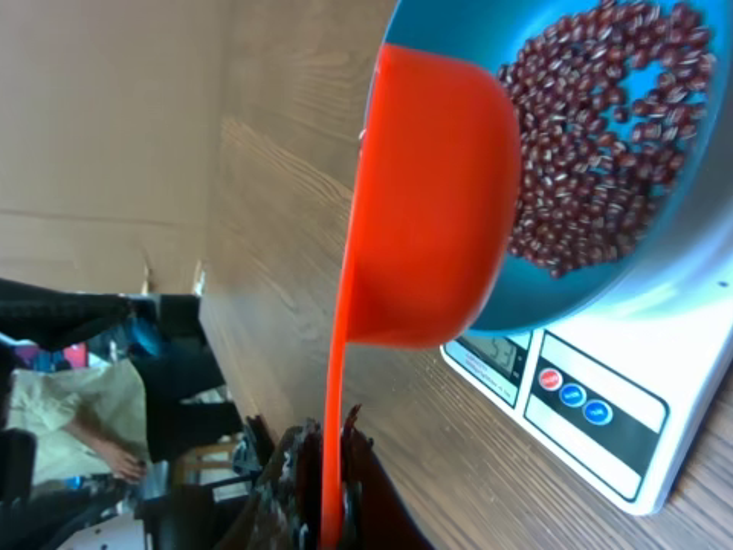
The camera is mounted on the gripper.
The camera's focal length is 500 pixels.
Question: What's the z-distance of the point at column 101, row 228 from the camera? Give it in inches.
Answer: Around 35.1 inches.

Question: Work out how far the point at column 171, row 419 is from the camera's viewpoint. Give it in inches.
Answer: The point at column 171, row 419 sits about 71.5 inches away.

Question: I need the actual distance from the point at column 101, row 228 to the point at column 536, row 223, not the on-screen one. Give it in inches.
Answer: approx 34.5 inches

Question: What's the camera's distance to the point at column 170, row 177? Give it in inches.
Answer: 36.0 inches from the camera.

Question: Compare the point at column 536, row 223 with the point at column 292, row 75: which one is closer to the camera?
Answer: It's the point at column 536, row 223.

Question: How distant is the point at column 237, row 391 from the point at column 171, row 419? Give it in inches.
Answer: Somewhere around 47.3 inches.

